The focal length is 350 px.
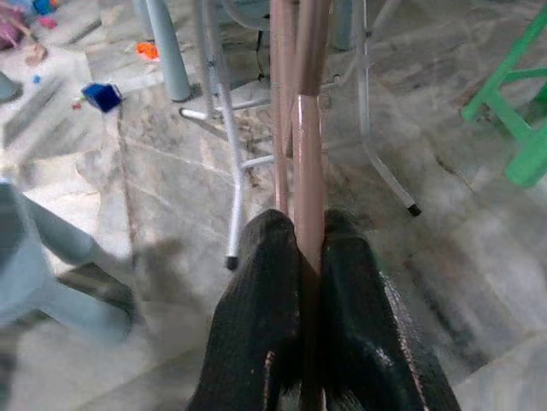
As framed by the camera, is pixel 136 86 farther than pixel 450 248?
Yes

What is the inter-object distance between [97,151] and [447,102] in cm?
118.2

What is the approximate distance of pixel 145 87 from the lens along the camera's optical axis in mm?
1260

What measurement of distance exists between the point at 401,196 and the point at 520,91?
67.9cm

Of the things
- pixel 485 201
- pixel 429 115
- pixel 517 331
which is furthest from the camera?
pixel 429 115

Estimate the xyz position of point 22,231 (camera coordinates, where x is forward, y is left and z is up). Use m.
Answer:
(0.607, 0.448, -0.053)

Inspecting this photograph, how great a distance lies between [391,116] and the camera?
1.17 metres

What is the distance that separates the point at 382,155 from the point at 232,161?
459mm

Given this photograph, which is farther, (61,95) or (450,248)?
(61,95)

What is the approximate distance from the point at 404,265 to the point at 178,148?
2.420 ft

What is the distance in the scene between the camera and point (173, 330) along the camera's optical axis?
2.580ft

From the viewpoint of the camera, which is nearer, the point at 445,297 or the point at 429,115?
the point at 445,297

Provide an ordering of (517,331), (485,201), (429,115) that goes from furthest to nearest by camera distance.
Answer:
(429,115)
(485,201)
(517,331)

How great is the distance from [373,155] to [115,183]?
2.535 feet

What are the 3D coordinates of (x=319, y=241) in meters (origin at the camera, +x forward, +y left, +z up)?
(0.073, -0.009, -0.008)

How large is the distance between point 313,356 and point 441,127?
4.018 feet

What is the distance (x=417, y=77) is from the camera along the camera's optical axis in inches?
50.80

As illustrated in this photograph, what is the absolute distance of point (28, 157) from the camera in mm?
1080

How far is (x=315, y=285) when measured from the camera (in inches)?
2.75

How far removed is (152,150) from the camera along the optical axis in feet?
3.54

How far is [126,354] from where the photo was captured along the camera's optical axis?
0.76m

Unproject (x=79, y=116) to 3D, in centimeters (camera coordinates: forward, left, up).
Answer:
(118.3, 67.8, 29.2)

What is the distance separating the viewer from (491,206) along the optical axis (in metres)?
0.95
